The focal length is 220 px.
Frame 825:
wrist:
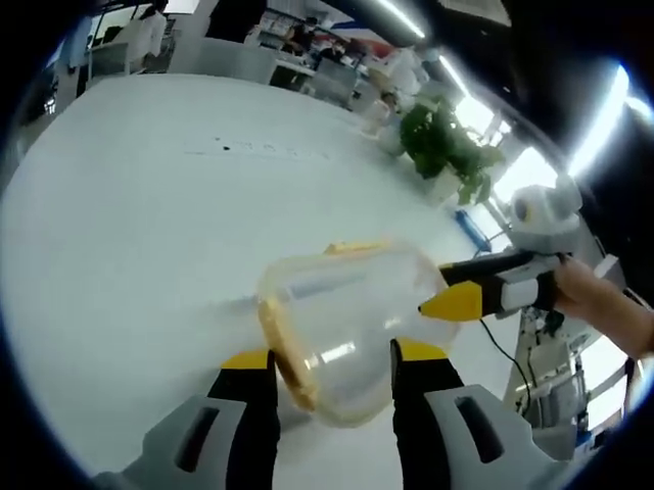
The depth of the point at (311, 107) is 669 millimetres.
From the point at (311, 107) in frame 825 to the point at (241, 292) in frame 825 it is 733 millimetres.
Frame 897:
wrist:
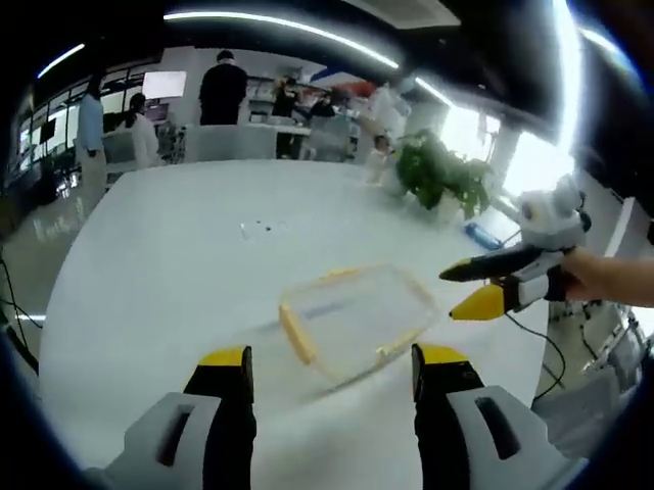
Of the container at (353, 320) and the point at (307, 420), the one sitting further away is the container at (353, 320).
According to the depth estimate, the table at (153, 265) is 266 millimetres from the camera.
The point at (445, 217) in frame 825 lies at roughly 577 millimetres from the camera.
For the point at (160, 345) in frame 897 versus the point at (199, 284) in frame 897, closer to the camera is the point at (160, 345) in frame 897.
